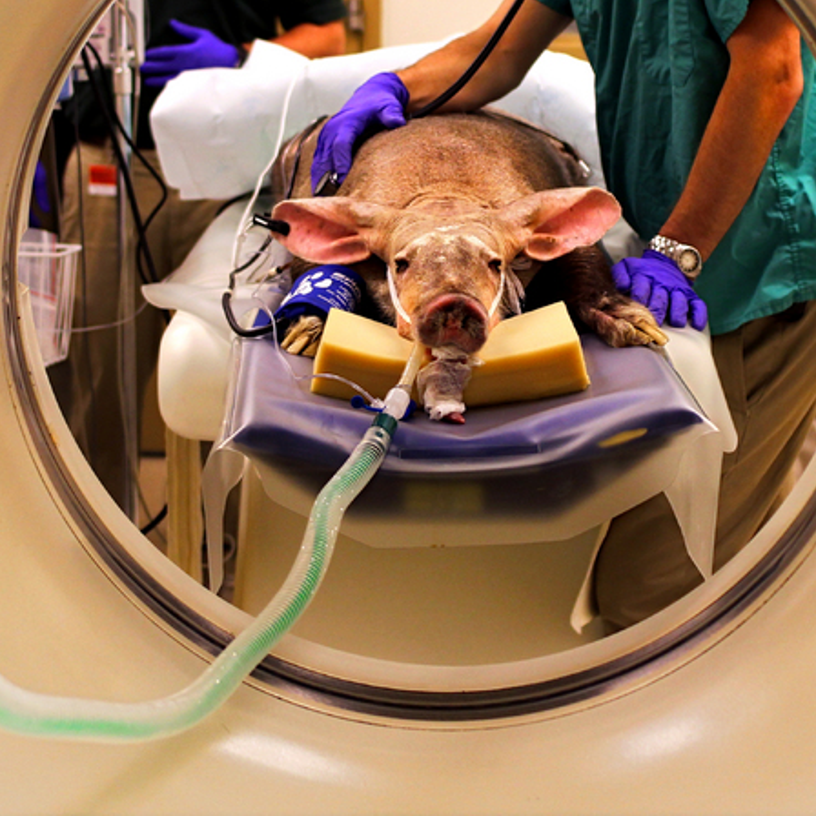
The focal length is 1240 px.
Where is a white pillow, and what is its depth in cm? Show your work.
Pixel: (255, 101)
Edge pixels: (153, 126), (591, 90)
Span in pixels = sqrt((591 - 153)^2 + (126 - 90)^2) = 439 px
Physical span: about 68.2 cm
Distance from the camera = focal length * physical span / span in pixels = 1240 * 68.2 / 439 = 192.6 cm
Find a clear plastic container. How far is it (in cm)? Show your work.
Pixel: (48, 290)
Edge pixels: (42, 232), (55, 361)
Span in pixels = sqrt((55 - 42)^2 + (361 - 232)^2) = 130 px
Physical span: about 17.8 cm
Distance from the camera = focal length * physical span / span in pixels = 1240 * 17.8 / 130 = 169.8 cm
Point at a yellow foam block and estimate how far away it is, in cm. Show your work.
Pixel: (498, 368)
Edge pixels: (316, 357), (585, 361)
Span in pixels = sqrt((585 - 316)^2 + (361 - 357)^2) = 269 px
Physical span: about 28.5 cm
Distance from the camera = focal length * physical span / span in pixels = 1240 * 28.5 / 269 = 131.4 cm
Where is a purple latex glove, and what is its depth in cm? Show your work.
Pixel: (357, 124)
Edge pixels: (310, 175), (399, 79)
Span in pixels = sqrt((399 - 310)^2 + (175 - 79)^2) = 131 px
Physical span: about 19.0 cm
Distance from the camera = focal length * physical span / span in pixels = 1240 * 19.0 / 131 = 179.8 cm
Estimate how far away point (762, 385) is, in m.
1.754
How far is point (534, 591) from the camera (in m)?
1.650
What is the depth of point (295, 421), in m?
1.245
